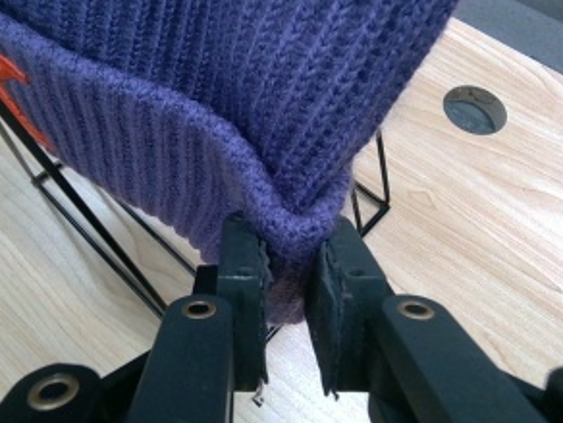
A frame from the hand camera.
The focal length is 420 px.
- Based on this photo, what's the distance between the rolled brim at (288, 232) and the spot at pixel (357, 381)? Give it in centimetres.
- The distance is about 3.2cm.
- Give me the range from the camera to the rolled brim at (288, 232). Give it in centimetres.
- About 9.1cm.
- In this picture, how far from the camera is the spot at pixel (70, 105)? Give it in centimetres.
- I'd estimate 12.1cm.
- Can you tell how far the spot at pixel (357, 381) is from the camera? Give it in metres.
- 0.081m or so.
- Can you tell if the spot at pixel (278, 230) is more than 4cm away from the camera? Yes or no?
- yes
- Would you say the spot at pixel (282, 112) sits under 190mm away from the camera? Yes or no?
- yes
